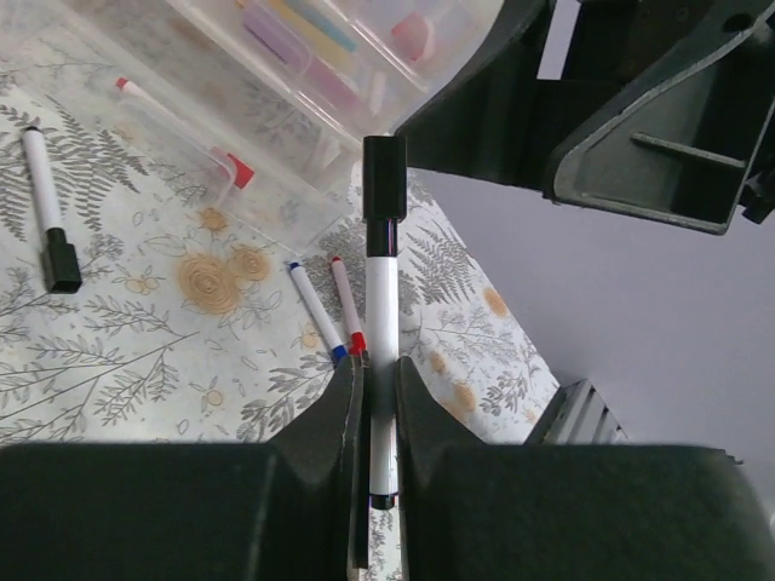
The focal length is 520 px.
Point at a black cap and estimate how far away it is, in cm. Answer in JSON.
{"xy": [63, 279], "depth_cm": 25.3}
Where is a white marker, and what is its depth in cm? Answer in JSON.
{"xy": [298, 272], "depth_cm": 38.3}
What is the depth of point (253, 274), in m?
0.36
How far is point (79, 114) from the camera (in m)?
0.33
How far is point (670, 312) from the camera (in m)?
0.62
